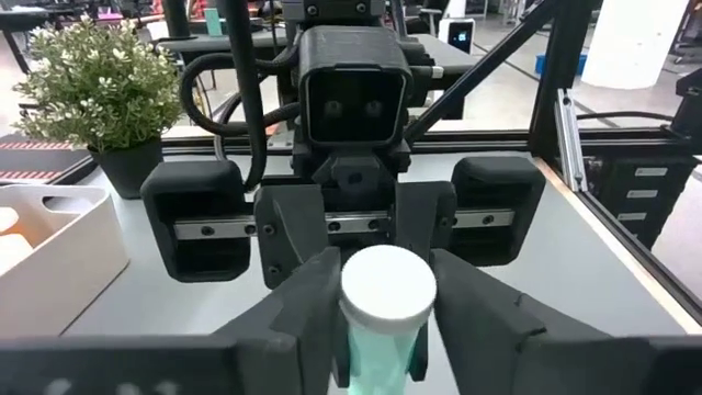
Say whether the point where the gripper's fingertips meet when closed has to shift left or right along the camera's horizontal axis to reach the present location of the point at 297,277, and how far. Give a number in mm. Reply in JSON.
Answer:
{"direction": "left", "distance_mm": 23}

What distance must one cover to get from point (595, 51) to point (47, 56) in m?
4.15

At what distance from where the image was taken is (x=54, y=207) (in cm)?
36.3

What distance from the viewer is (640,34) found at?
3.04 metres

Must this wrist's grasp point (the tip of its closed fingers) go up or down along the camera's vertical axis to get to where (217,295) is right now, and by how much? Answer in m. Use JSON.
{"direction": "down", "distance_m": 0.069}

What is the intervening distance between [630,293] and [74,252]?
0.49 metres

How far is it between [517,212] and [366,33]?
0.378ft

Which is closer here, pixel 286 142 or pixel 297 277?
pixel 297 277

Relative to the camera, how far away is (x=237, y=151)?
1.939ft

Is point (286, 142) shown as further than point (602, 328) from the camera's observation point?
Yes

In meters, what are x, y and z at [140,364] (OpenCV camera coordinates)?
(-0.021, 0.017, 0.035)

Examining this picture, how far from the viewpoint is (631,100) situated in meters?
3.15

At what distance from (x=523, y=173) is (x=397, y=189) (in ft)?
0.21

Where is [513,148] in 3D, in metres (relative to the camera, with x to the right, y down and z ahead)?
(0.254, -0.083, 0.562)

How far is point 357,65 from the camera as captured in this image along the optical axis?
145mm

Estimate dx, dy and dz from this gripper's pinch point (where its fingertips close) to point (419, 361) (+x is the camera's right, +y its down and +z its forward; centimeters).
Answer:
(1.1, 3.2, 0.4)

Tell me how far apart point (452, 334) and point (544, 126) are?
0.53 m

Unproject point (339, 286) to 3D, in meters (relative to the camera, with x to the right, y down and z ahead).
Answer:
(-0.004, 0.023, 0.095)

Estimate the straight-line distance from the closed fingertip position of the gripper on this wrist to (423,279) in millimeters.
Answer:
15

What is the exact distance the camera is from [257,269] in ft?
1.17

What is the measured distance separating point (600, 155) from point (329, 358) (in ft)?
1.98

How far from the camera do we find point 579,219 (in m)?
0.41

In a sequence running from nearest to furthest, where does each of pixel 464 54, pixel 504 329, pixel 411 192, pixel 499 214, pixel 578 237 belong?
pixel 504 329 → pixel 411 192 → pixel 499 214 → pixel 578 237 → pixel 464 54

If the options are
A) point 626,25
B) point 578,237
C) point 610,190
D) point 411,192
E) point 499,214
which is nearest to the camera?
point 411,192

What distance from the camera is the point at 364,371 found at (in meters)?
0.11

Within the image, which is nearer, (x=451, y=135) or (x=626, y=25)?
(x=451, y=135)

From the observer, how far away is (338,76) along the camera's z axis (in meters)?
0.15
